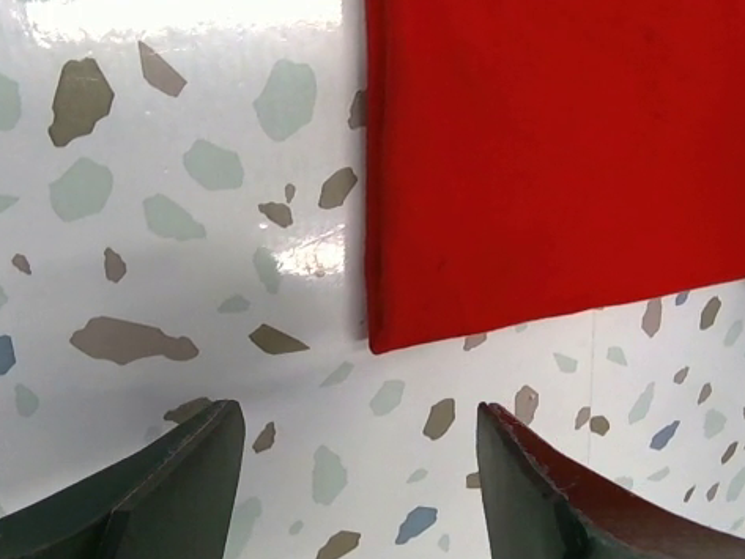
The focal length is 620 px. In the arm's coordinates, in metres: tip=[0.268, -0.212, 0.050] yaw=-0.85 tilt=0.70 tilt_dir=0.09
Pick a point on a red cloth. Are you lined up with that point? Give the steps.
Red cloth: pixel (613, 114)
Going straight down, the gripper lands at: (298, 357)
Error right in the picture ≈ 0.114 m
Error up in the picture ≈ 0.072 m
Picture right, in the arm's axes = (cos(yaw), sin(yaw)) = (cos(-0.85), sin(-0.85)) = (0.660, -0.751)
Picture up, in the arm's axes = (-sin(yaw), cos(yaw)) = (0.751, 0.660)
Move = error right · picture right + error up · picture up = 0.114 · (0.660, -0.751) + 0.072 · (0.751, 0.660) = (0.129, -0.038) m
Target = tip + move = (0.268, -0.212) + (0.129, -0.038) = (0.397, -0.250) m
Length of the move = √(0.129² + (-0.038)²) = 0.134 m
Lined up (within 0.02 m)? 0.134 ≥ 0.02, so no
